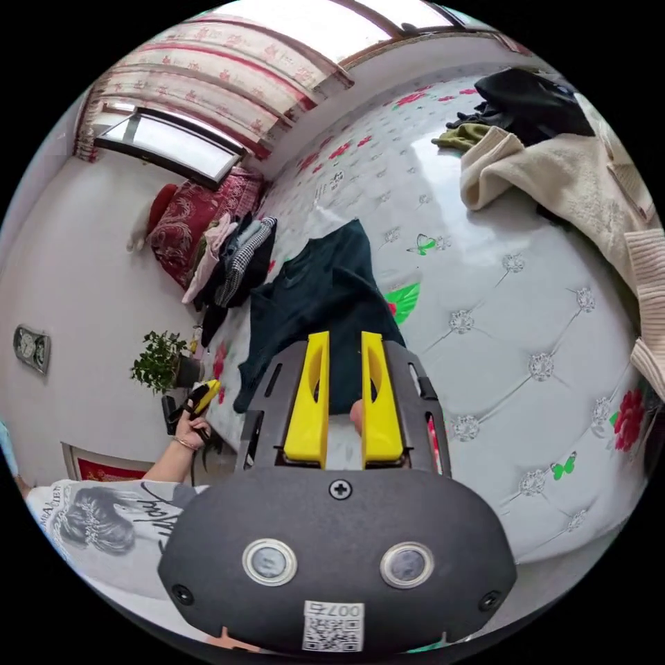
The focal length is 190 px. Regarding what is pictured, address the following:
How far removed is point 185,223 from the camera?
42.13 inches

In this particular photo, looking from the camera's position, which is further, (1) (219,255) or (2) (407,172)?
(1) (219,255)

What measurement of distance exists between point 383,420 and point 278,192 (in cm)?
173.1

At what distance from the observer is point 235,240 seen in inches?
27.03

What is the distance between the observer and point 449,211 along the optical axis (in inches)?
12.34

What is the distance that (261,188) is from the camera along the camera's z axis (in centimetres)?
148.5

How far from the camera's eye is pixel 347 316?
1.322 ft

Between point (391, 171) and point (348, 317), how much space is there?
0.517 metres

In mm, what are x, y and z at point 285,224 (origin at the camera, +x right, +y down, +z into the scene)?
(-249, -593, 892)

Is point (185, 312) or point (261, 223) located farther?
point (185, 312)

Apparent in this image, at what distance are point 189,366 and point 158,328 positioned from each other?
0.703m

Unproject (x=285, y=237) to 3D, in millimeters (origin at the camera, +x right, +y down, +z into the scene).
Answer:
(-224, -473, 823)

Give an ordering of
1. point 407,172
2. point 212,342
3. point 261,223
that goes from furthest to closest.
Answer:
point 212,342, point 261,223, point 407,172

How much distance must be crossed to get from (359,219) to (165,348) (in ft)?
4.632

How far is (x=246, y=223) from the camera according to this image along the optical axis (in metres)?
0.770

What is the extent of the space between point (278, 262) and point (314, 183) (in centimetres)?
52.4

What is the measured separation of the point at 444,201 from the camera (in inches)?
12.85

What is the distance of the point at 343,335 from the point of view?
39.7 centimetres

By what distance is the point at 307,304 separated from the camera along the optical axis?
0.529 meters

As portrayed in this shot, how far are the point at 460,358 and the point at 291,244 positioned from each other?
0.749 m

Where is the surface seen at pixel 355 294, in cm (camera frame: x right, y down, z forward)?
(4.4, -8.9, 38.6)

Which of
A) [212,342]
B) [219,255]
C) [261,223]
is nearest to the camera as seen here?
[219,255]
